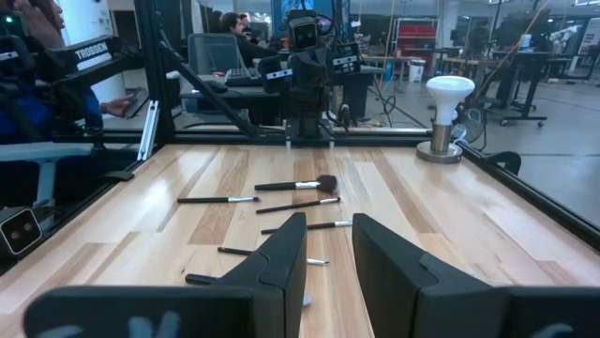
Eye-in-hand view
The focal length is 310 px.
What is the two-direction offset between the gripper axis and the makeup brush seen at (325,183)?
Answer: Right: 3.3 centimetres / down: 15.5 centimetres.
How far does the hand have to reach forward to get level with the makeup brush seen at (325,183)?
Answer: About 40.2 centimetres.
